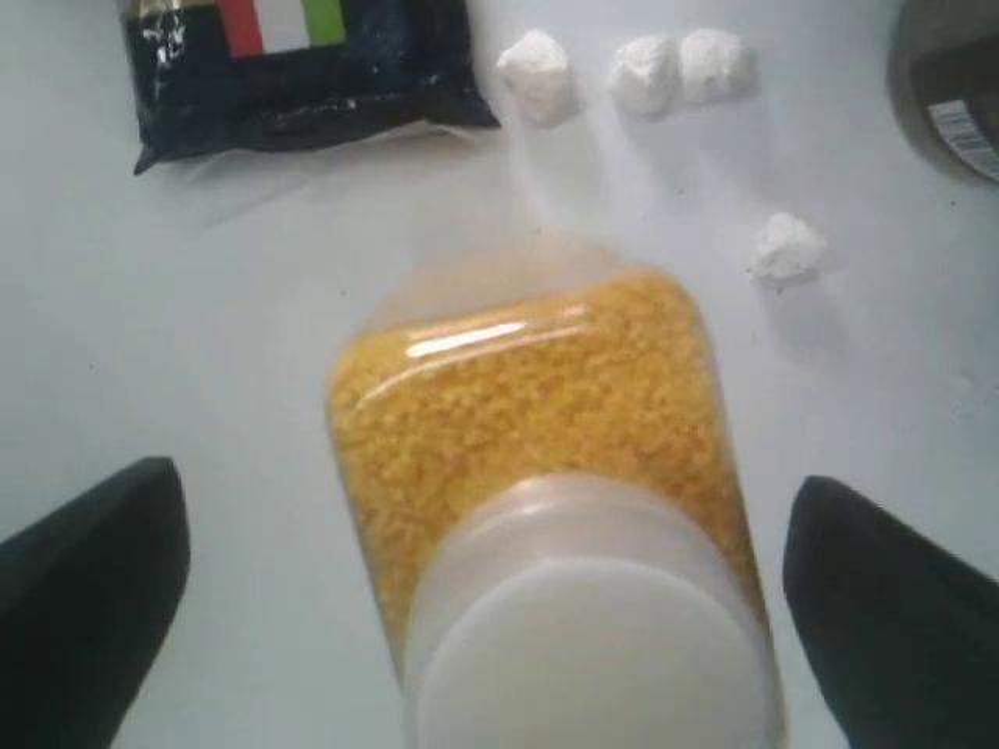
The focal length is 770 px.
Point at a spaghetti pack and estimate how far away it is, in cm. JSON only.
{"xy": [298, 70], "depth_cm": 20.6}
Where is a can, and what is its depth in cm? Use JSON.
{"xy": [952, 80], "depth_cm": 19.4}
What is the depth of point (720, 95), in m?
0.224
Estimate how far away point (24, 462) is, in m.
0.237
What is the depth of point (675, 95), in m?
0.223
